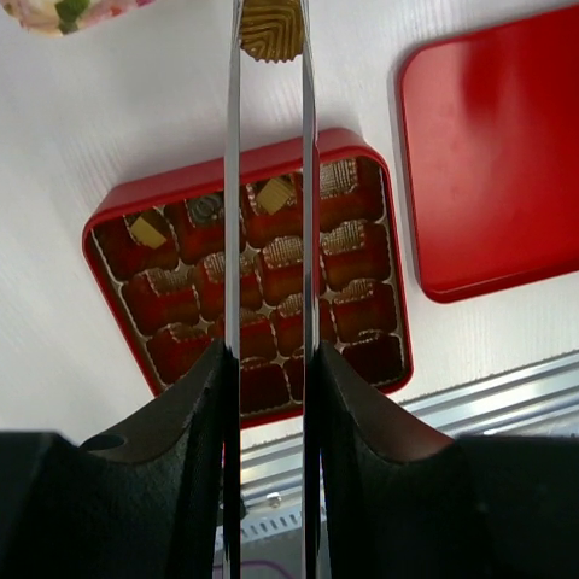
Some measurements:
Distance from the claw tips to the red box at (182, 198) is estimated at 143 mm.
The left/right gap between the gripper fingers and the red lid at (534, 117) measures 174 mm right.
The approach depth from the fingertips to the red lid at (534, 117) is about 208 mm.
